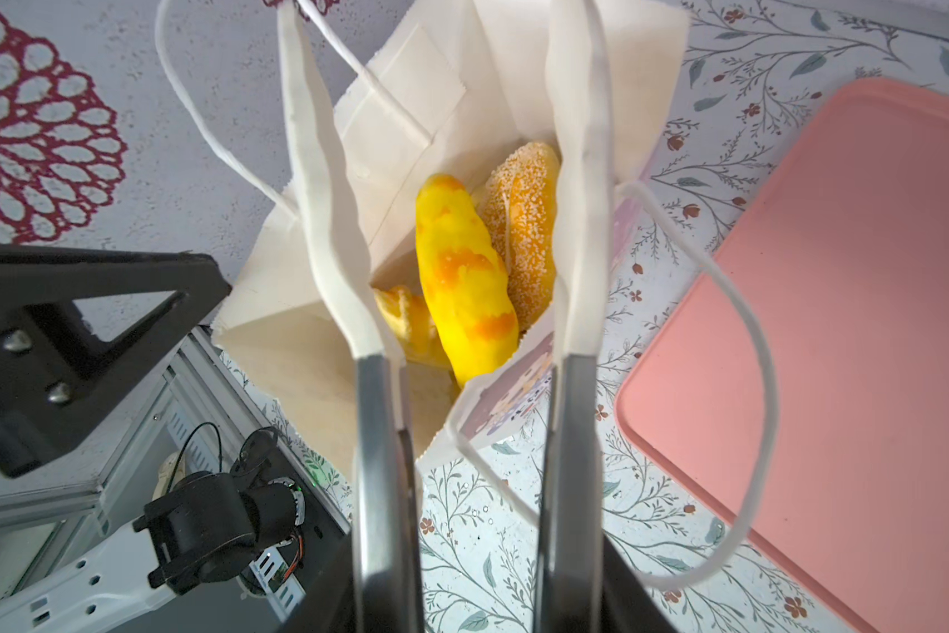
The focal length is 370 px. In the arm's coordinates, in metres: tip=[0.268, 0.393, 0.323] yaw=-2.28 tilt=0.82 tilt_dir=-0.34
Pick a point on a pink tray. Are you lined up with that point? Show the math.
Pink tray: at (868, 252)
Going straight down, the gripper lands at: (472, 520)
Gap right in the image ≈ 0.247 m
Gap up in the image ≈ 0.150 m
Image right, in the arm's axes = (cos(yaw), sin(yaw)) = (cos(-2.28), sin(-2.28)) = (-0.651, -0.759)
Image up, in the arm's axes = (-sin(yaw), cos(yaw)) = (0.759, -0.651)
Move = gap right * image right + gap up * image up = 0.247 * (-0.651, -0.759) + 0.150 * (0.759, -0.651) = (-0.047, -0.285) m
Goal = tip + move = (0.268, 0.393) + (-0.047, -0.285) = (0.221, 0.108) m
Distance to move = sqrt((-0.047)^2 + (-0.285)^2) = 0.289 m
Lined up (within 0.02 m)? 0.289 >= 0.02, so no
